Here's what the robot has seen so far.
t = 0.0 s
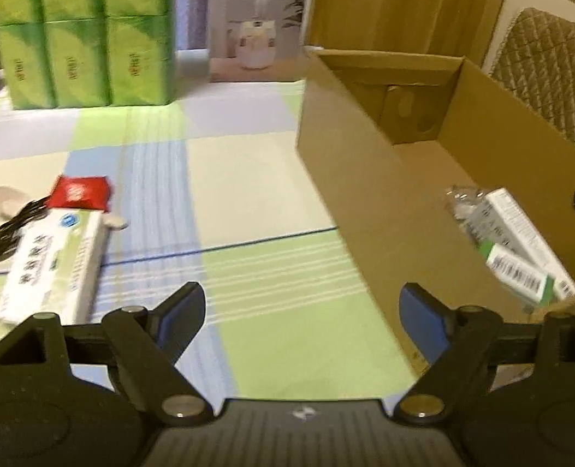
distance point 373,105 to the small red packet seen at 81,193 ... 333 millimetres
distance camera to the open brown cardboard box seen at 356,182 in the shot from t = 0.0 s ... 333 millimetres
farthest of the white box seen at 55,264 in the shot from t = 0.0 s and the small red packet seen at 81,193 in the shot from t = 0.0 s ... the small red packet
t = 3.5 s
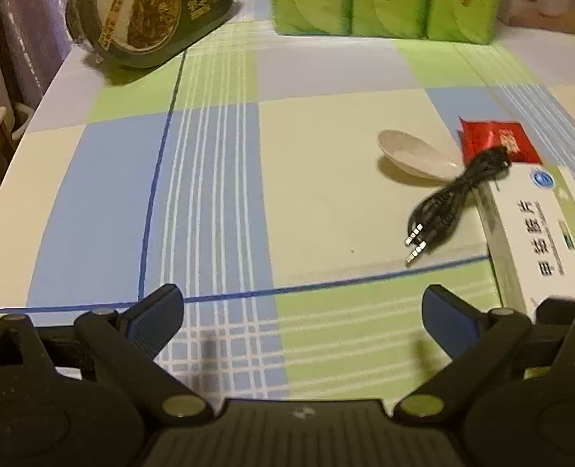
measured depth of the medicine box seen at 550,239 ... 193 millimetres
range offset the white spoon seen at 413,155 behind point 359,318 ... 50 millimetres
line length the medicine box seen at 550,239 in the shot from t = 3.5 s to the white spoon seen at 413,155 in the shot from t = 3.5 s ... 102 millimetres
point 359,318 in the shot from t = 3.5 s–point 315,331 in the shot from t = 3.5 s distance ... 23 millimetres
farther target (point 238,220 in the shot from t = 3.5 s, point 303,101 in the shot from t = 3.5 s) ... point 303,101 in the shot from t = 3.5 s
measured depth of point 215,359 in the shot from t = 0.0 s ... 288 millimetres
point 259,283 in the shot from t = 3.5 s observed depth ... 214 millimetres
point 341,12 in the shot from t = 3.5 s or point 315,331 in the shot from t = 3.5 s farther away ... point 341,12 in the shot from t = 3.5 s
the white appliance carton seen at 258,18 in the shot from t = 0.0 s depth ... 514 millimetres
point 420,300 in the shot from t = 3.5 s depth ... 205 millimetres
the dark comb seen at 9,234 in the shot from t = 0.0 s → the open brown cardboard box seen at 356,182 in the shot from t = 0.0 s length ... 316 millimetres
